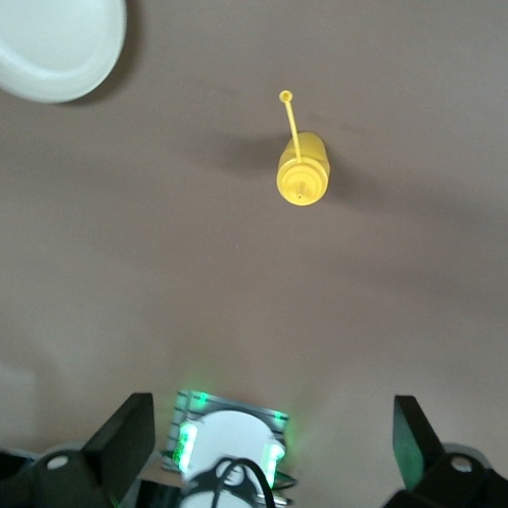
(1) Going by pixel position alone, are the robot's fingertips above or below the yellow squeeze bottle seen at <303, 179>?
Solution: Below
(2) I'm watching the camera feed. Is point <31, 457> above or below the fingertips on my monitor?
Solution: Below
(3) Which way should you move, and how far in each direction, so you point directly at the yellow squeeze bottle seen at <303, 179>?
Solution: 0 inches right, then 4 inches up
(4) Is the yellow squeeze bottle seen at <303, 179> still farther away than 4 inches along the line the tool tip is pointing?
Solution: Yes
